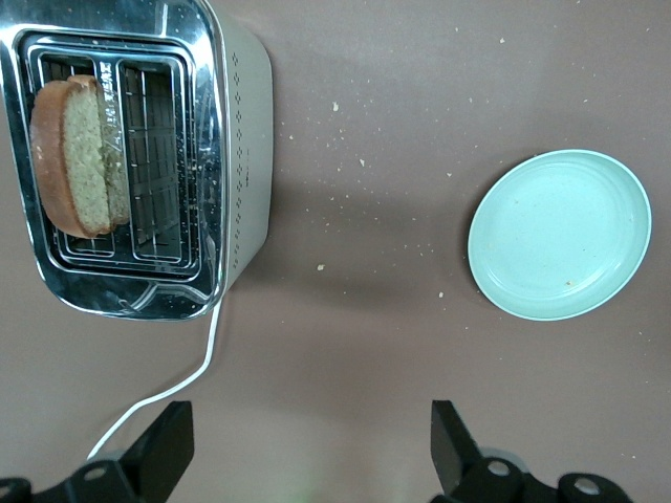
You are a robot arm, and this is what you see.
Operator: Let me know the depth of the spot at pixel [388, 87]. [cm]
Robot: 42.6 cm
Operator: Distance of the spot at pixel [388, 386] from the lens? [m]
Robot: 0.547 m
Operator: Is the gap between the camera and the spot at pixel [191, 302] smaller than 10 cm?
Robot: no
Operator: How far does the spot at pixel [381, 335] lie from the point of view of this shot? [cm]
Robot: 52.2 cm
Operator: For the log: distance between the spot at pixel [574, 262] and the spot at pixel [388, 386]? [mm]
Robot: 278 mm
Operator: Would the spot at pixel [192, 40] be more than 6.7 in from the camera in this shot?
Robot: yes
